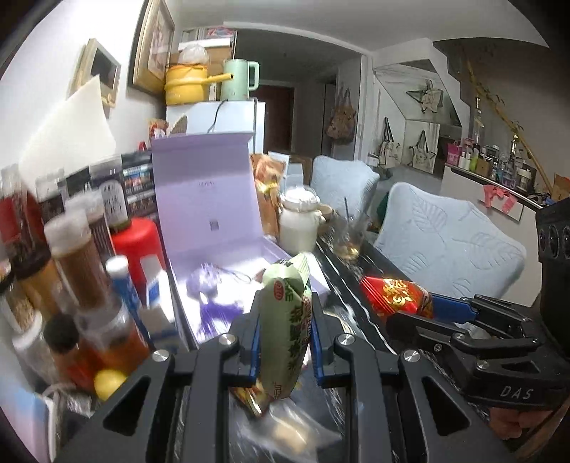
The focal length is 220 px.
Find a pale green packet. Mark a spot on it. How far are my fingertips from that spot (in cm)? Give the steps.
Where the fingertips would meet: pixel (283, 298), depth ~ 13.1 cm
Pale green packet: pixel (285, 304), depth ~ 7.9 cm
Forward = object depth - fingertip depth = 7.9 - 13.1 = -5.2 cm
Right of the fingertips ~ 0.1 cm
Down from the fingertips ~ -1.1 cm
Distance = sqrt(forward**2 + right**2 + down**2) = sqrt((-5.2)**2 + 0.1**2 + (-1.1)**2) = 5.3 cm
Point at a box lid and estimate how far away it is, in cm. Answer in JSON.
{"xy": [205, 187], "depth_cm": 42.7}
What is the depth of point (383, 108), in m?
1.752
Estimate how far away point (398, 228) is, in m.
0.568
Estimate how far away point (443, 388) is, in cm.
4.5
